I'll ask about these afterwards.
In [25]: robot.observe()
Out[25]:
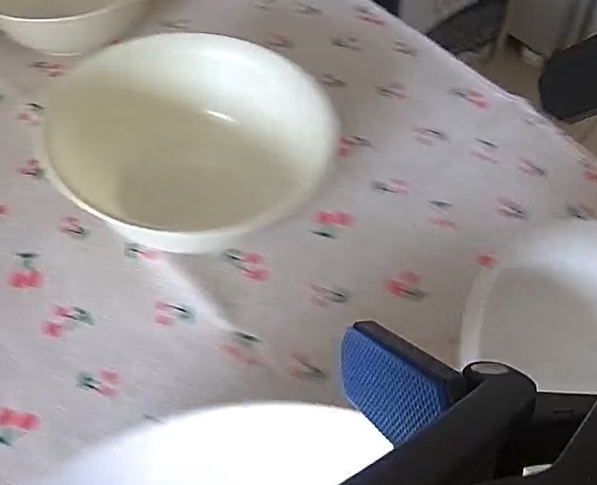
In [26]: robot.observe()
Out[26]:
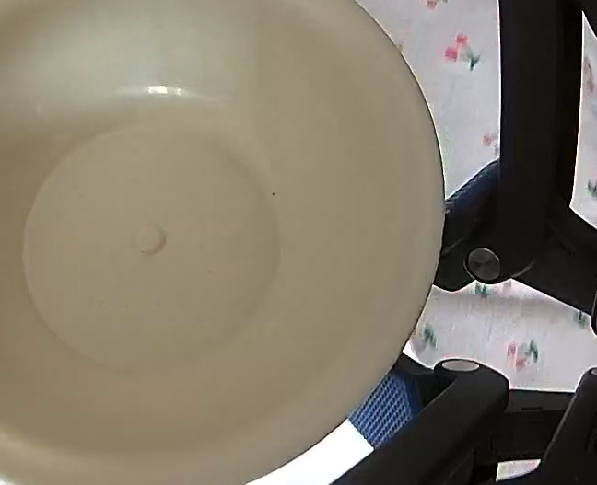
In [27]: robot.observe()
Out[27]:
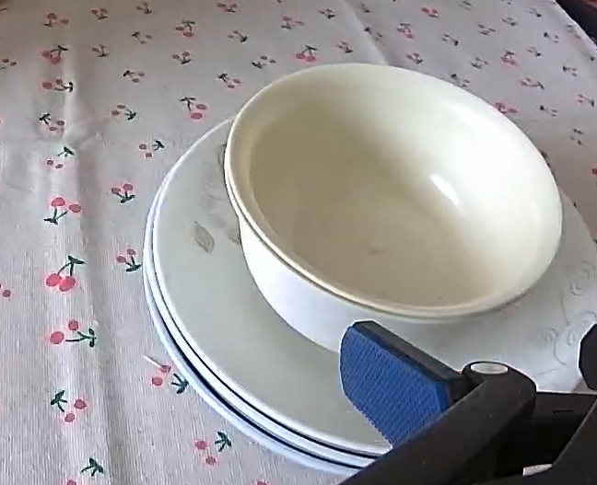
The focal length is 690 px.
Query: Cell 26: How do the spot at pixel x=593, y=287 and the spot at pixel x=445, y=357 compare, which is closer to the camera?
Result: The spot at pixel x=593, y=287
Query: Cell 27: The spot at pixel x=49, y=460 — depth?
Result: 22.0 centimetres
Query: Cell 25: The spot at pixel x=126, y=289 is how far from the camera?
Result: 26.8 centimetres
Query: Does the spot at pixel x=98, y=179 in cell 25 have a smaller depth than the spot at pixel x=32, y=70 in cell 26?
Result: No
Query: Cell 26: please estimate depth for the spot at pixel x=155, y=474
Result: 10.8 centimetres
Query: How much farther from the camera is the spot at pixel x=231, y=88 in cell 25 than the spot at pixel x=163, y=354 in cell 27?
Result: 4.7 centimetres
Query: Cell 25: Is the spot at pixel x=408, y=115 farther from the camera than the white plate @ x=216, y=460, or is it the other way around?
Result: The spot at pixel x=408, y=115
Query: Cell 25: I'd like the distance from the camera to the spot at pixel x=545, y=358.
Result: 26.6 centimetres
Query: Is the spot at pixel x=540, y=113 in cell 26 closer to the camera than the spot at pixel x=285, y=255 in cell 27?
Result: Yes
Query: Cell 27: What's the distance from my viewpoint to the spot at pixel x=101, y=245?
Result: 28.7 centimetres
